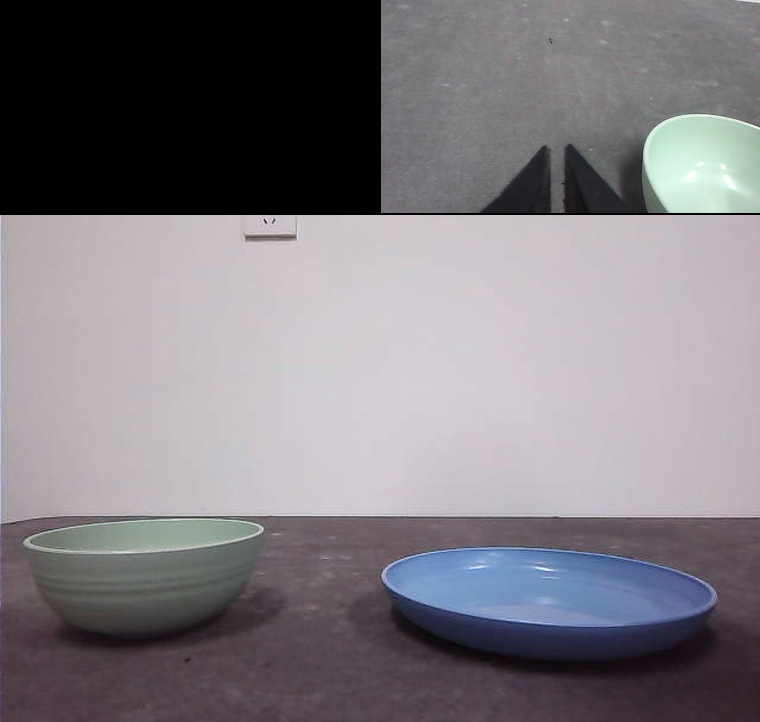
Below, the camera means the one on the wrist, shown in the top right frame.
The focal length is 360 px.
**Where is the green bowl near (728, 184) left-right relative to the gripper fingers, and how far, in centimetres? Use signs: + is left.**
-13.7

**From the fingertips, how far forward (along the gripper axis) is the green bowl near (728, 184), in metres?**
0.135

